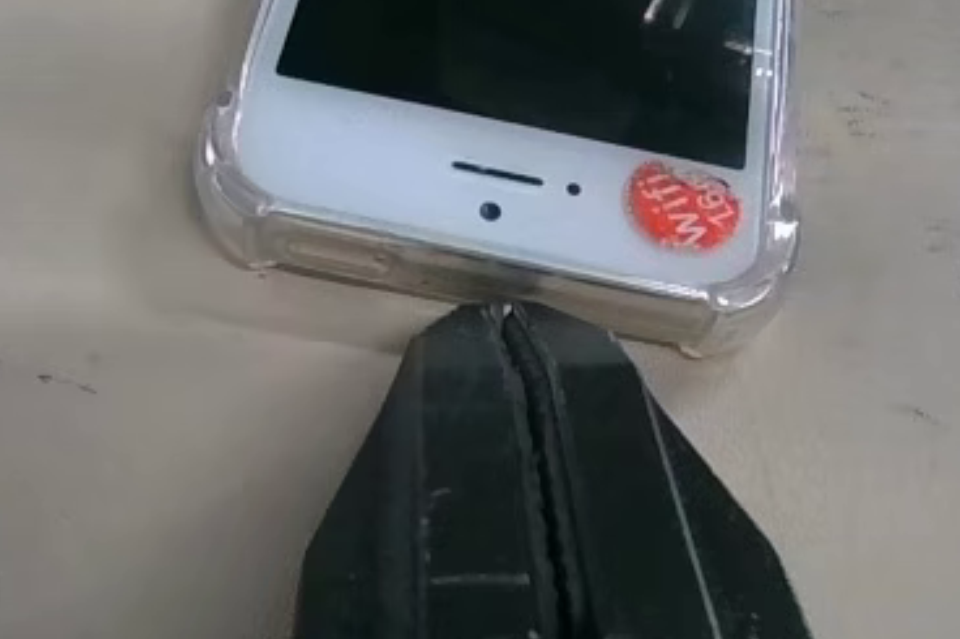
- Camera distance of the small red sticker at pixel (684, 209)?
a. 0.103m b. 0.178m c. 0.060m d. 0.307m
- a. 0.103m
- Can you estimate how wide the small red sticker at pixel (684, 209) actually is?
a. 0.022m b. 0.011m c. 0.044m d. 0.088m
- b. 0.011m
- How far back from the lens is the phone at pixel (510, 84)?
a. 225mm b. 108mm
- b. 108mm
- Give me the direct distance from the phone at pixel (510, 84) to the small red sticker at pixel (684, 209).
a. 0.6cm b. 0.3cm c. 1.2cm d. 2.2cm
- d. 2.2cm
